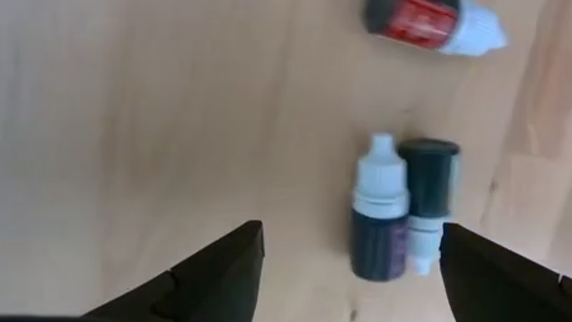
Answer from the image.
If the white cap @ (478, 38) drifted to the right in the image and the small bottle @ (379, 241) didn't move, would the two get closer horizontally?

no

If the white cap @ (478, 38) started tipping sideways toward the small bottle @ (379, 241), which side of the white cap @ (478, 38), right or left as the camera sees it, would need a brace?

left

